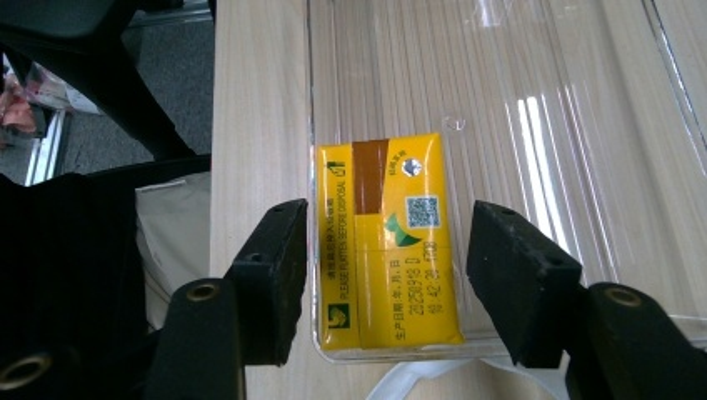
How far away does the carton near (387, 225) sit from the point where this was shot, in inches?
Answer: It's roughly 4.2 in from the lens.
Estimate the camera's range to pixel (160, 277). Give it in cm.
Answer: About 32.4 cm.
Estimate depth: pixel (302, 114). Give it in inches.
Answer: It's 9.9 in away.
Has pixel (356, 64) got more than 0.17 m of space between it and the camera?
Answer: Yes
